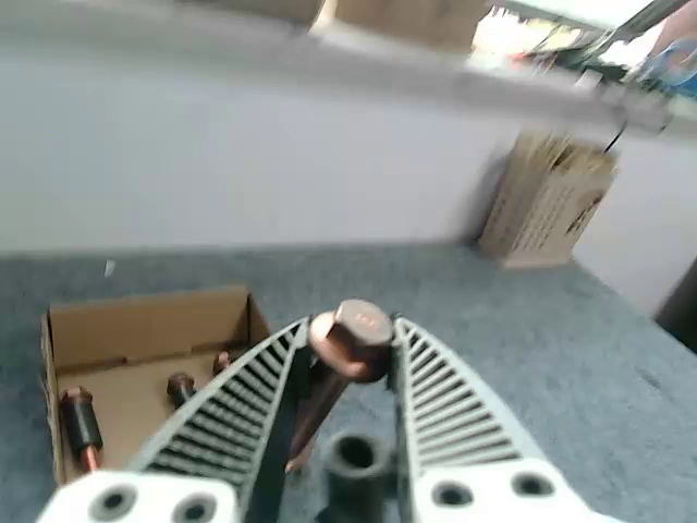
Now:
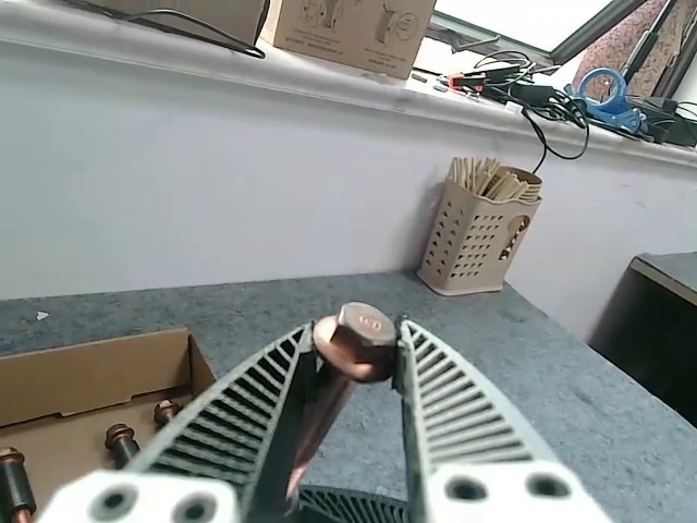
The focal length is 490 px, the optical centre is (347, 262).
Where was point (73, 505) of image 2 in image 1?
on the gripper
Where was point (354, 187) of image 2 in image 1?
[417, 150]
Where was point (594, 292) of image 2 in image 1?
[667, 272]
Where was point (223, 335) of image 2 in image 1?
[280, 293]
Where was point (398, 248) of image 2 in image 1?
[458, 216]
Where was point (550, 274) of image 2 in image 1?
[621, 249]
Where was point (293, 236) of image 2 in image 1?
[352, 199]
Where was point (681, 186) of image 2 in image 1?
out of view
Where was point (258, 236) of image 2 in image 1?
[317, 198]
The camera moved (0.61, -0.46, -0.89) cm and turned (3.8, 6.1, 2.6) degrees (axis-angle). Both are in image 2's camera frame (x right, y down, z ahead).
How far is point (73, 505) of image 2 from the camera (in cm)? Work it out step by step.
In image 1: it moves with the camera, so can't triangulate
Depth by eye ≈ 6.9 cm
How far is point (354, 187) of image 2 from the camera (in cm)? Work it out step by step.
In image 1: (417, 150)
Lens distortion: small
Without the rotation = (417, 150) rotated by (-3.8, -6.1, -2.6) degrees = (360, 183)
Parallax in x = 360 - 354 = 6 px, too small to triangulate
Depth by eye ≈ 61.4 cm
